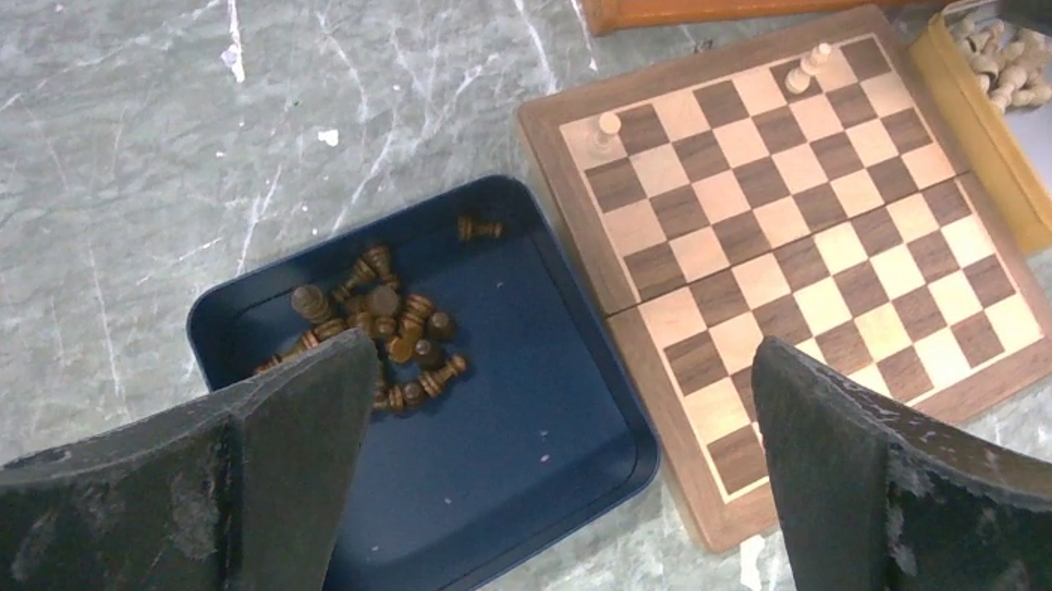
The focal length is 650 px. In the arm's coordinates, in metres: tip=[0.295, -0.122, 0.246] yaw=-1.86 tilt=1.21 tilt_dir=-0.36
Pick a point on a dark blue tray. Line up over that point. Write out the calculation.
Dark blue tray: pixel (490, 473)
Where the gripper would land: (500, 423)
Offset right in the picture: about -0.004 m
Offset up in the picture: about -0.027 m
Picture right, in the arm's axes = (cos(yaw), sin(yaw)) = (cos(-1.86), sin(-1.86)) = (-0.285, -0.958)
Picture up, in the arm's axes = (-sin(yaw), cos(yaw)) = (0.958, -0.285)
Move = offset right * picture right + offset up * picture up = -0.004 * (-0.285, -0.958) + (-0.027) * (0.958, -0.285) = (-0.025, 0.012) m
New position = tip + move = (0.295, -0.122) + (-0.025, 0.012) = (0.270, -0.110) m
Distance to move = sqrt((-0.025)^2 + 0.012^2) = 0.028 m
Lined up to begin with (within 0.02 m)? 0.028 >= 0.02, so no
